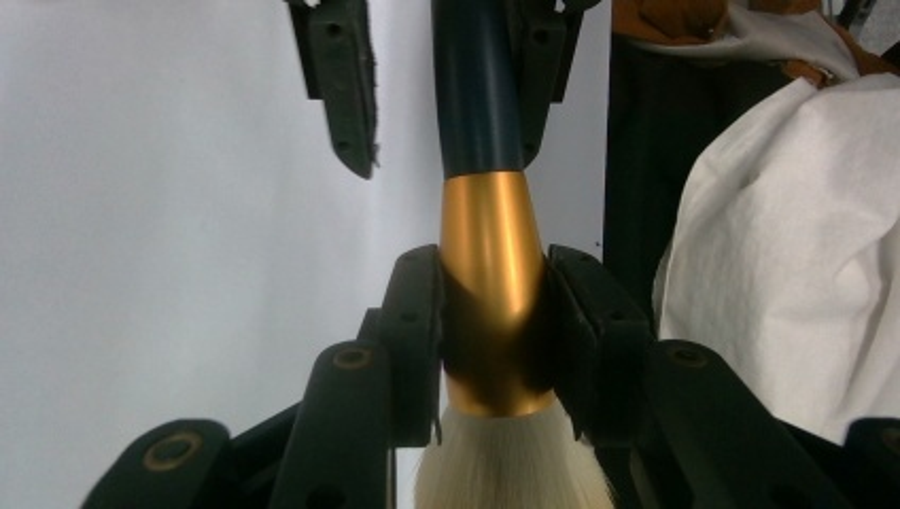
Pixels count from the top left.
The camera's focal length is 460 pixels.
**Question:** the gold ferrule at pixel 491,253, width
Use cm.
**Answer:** approximately 1.6 centimetres

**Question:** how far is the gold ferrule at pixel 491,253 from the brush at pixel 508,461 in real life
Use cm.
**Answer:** approximately 3.4 centimetres

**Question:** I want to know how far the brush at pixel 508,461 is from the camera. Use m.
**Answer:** approximately 0.075 metres

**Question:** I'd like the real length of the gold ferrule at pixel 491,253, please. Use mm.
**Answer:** approximately 41 millimetres

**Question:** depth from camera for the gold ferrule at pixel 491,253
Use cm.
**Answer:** approximately 7.8 centimetres

